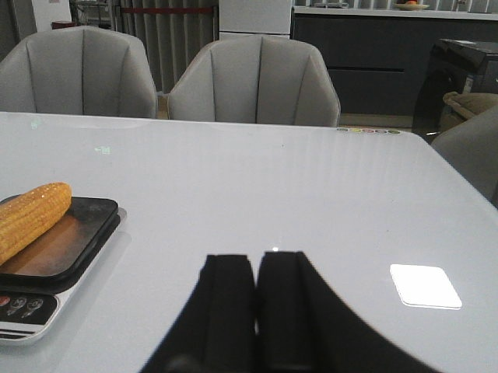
Query: Tell me: right or left, which way does the corn have to move to be centred across the width of the photo?
Result: right
Query: Along the horizontal axis, is the scale near (42, 276) left of the end effector? (Y/N)
Result: Y.
Query: To get to the corn, does the scale near (42, 276) need to travel up or down in the frame?
Result: up
